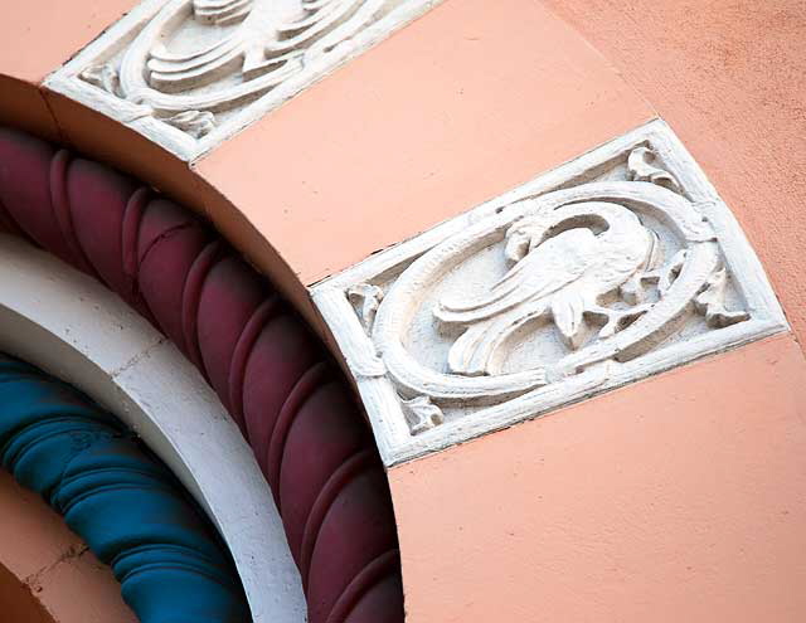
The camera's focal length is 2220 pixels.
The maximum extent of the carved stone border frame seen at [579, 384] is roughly 46 cm.
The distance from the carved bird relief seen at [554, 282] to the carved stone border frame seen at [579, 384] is 16 cm.
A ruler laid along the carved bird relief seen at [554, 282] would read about 26 cm.
